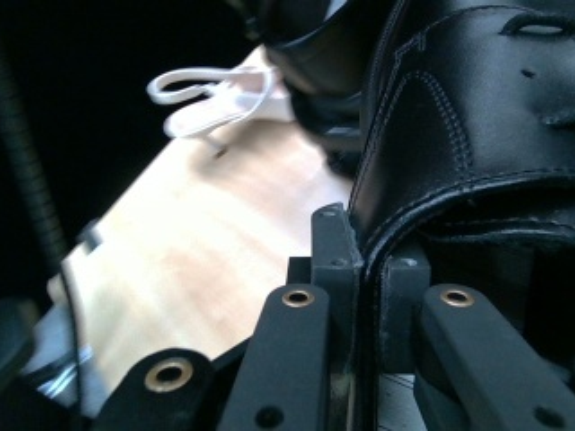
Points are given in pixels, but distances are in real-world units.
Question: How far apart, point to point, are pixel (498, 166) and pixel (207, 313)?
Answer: roughly 35.7 cm

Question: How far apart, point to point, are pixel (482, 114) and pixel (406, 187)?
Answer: roughly 2.4 cm

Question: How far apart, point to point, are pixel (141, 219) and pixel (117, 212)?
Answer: roughly 5.0 cm

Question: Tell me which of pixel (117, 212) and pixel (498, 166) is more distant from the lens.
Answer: pixel (117, 212)

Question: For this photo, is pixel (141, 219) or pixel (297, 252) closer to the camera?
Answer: pixel (297, 252)

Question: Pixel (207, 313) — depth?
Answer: roughly 39.4 cm

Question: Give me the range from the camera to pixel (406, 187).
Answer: roughly 8.5 cm

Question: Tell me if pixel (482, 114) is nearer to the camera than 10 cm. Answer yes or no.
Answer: yes

